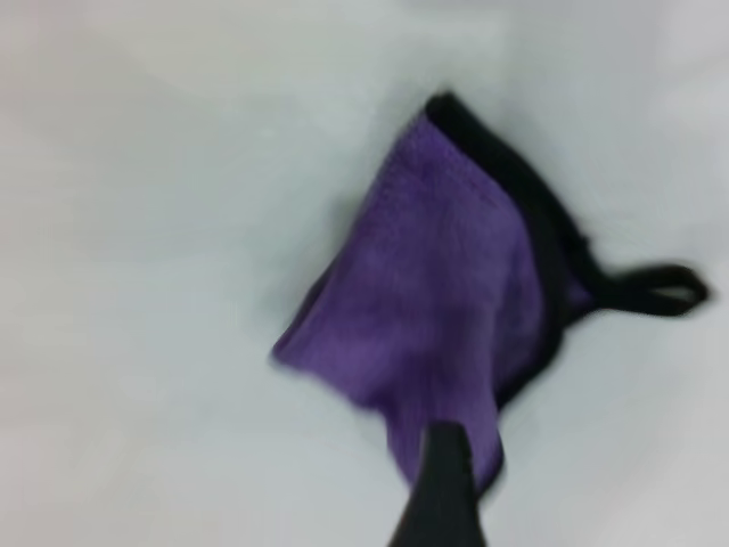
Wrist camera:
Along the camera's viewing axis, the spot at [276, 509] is 11.6 inches out.
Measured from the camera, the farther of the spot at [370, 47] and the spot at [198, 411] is the spot at [198, 411].
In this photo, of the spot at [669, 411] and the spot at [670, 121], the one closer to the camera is the spot at [670, 121].
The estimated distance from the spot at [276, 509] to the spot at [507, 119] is 7.3 inches.
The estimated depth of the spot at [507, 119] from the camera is 9.0 inches.
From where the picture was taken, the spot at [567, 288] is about 9.7 inches away.
